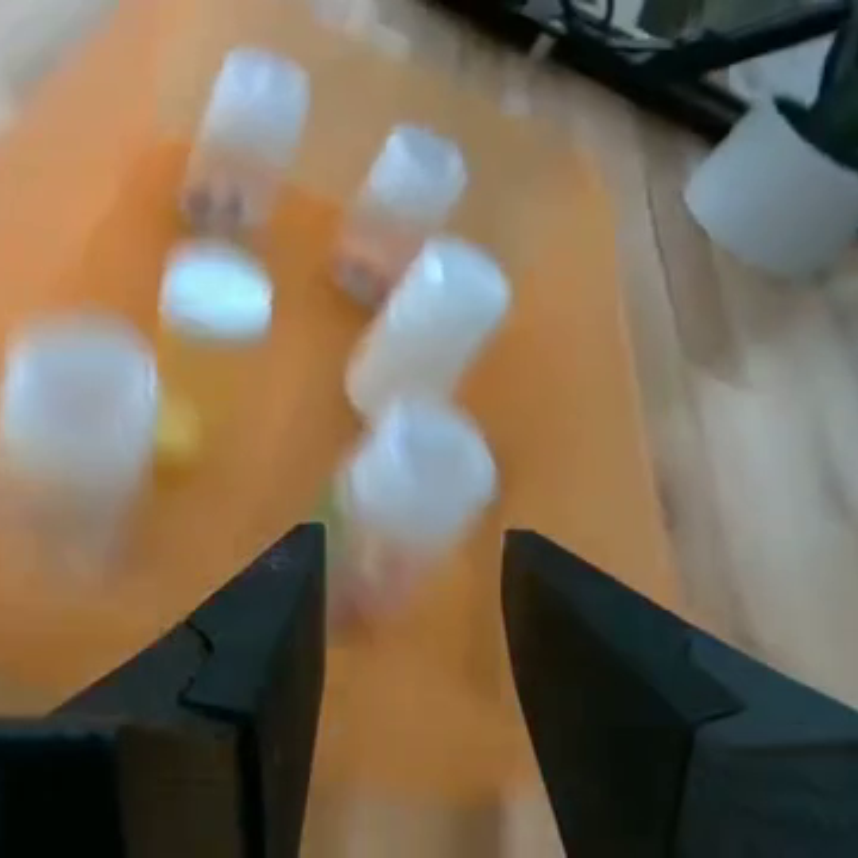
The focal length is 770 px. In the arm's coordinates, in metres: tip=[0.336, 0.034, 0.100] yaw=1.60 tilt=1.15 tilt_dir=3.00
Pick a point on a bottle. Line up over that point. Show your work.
Bottle: pixel (439, 318)
Where the gripper would land: (247, 810)
Error right in the image ≈ 0.032 m
Error up in the image ≈ 0.122 m
Image right, in the arm's axes = (cos(yaw), sin(yaw)) = (cos(1.60), sin(1.60)) = (-0.029, 1.000)
Image up, in the arm's axes = (-sin(yaw), cos(yaw)) = (-1.000, -0.029)
Move = error right · image right + error up · image up = 0.032 · (-0.029, 1.000) + 0.122 · (-1.000, -0.029) = (-0.123, 0.028) m
Target = tip + move = (0.336, 0.034) + (-0.123, 0.028) = (0.213, 0.062) m
Length of the move = √((-0.123)² + 0.028²) = 0.126 m
Lined up before the move (within 0.02 m)? 0.126 ≥ 0.02, so no
